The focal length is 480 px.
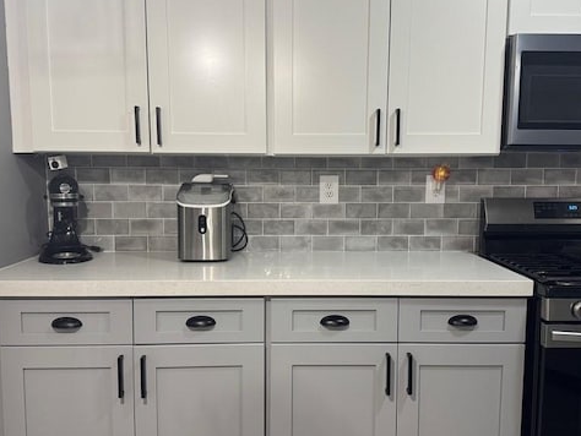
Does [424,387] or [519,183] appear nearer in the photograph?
[424,387]

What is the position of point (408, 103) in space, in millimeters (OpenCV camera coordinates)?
(471, -456, 1916)

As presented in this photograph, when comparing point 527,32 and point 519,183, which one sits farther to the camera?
point 519,183

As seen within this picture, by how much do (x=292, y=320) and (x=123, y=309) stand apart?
23.3 inches

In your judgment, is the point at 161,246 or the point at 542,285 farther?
the point at 161,246

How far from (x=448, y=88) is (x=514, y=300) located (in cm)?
85

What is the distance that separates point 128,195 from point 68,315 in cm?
72

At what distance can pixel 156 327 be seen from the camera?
168 cm

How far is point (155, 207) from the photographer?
7.36ft

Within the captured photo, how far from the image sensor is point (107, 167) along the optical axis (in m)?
2.22

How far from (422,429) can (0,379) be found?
151cm

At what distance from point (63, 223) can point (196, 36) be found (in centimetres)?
95

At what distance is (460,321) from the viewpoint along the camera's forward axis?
5.56ft

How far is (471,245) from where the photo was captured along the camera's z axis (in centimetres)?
228

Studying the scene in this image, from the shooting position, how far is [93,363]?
168cm

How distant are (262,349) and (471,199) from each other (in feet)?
4.07

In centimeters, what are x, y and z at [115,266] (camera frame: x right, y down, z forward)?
(-69, 19, 191)

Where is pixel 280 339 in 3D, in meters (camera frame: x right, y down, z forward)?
(-0.04, 0.43, 1.69)

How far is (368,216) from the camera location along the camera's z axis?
2262mm

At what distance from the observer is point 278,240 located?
2263 mm

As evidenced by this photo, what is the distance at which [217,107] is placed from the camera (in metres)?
1.91
